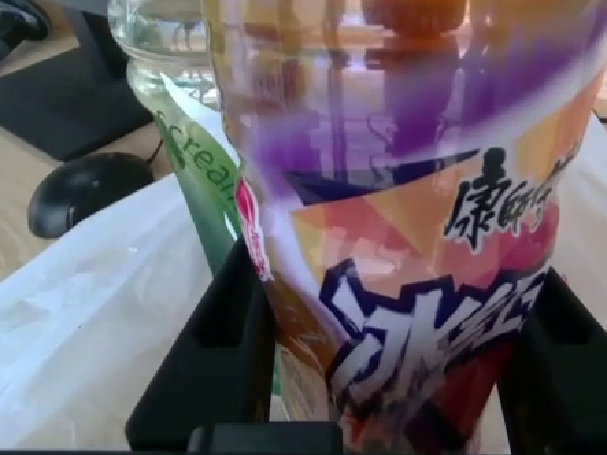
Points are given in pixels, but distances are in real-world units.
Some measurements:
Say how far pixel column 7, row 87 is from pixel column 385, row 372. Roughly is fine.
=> 53cm
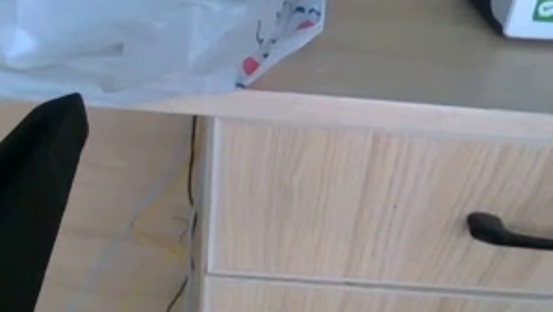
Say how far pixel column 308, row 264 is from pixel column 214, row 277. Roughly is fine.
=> 6cm
